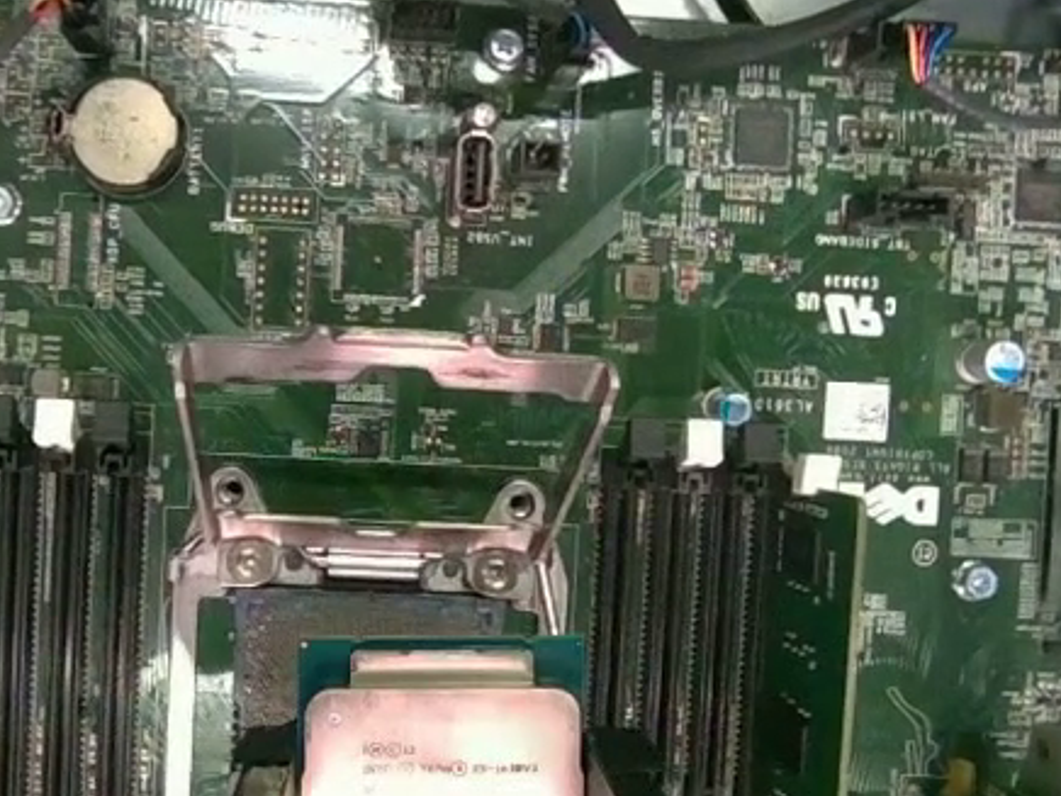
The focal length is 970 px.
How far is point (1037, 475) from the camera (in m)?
0.19
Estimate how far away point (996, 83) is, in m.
0.19
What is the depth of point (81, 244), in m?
0.18
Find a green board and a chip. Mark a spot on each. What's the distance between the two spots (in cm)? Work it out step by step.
Green board: at (672, 237), depth: about 19.0 cm
Chip: at (765, 132), depth: about 19.0 cm
Difference in the image plane: about 2.8 cm
Depth difference = 19.0 - 19.0 = 0.0 cm
Straight-line distance = sqrt(difference in the image plane^2 + depth difference^2) = sqrt(2.8^2 + 0.0^2) = 2.8 cm
